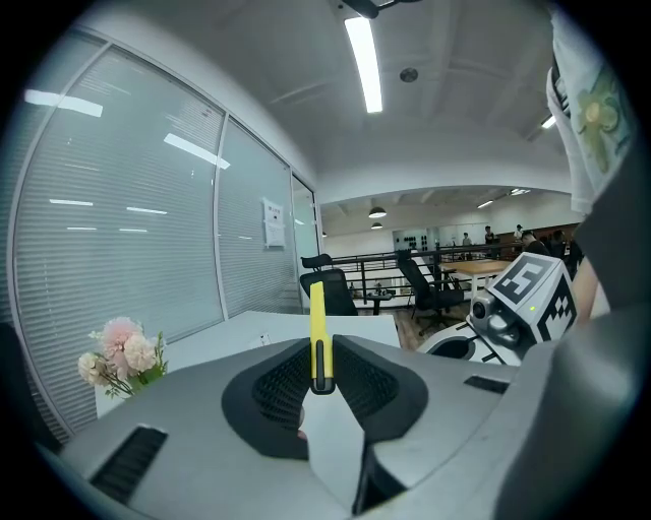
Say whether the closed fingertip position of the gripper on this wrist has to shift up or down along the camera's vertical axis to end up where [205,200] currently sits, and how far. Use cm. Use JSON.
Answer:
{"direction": "up", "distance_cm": 44.2}

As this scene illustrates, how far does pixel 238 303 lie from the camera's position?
3.391 feet

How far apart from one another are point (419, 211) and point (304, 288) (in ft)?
15.42

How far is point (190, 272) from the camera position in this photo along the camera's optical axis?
71.3 cm

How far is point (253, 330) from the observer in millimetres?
738

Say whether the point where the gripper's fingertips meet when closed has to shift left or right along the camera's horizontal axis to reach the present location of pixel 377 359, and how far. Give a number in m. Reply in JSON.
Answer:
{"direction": "right", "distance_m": 0.019}

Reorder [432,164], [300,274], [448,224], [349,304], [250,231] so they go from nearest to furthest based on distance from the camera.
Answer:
[250,231] < [349,304] < [300,274] < [432,164] < [448,224]

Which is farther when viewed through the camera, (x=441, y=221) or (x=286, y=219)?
(x=441, y=221)

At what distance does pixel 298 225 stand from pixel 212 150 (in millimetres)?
1395

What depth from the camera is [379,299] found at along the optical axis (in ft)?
4.41

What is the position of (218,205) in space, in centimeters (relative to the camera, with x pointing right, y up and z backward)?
(-73.2, 38.2, -92.1)

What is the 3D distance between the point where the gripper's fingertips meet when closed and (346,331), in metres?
0.62

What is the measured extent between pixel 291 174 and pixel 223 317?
190.6 cm

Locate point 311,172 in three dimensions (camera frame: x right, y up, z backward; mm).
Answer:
(-213, 1666, -2666)

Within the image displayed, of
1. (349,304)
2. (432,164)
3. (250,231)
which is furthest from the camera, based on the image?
(432,164)

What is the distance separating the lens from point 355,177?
107.14 inches

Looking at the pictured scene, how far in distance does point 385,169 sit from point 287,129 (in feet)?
6.05

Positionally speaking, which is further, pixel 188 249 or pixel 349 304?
pixel 349 304

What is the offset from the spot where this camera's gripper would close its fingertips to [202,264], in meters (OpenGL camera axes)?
(-0.736, 0.026, -0.684)

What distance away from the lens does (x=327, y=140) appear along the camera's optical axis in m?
2.80

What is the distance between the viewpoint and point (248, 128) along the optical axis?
3.653 feet

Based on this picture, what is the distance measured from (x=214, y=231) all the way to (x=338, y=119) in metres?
2.95

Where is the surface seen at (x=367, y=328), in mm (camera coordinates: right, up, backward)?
(205, -316, -657)

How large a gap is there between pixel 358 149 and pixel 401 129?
3.270ft

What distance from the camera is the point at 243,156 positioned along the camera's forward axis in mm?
1129

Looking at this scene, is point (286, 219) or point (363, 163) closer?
point (286, 219)

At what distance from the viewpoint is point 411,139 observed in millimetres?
2294
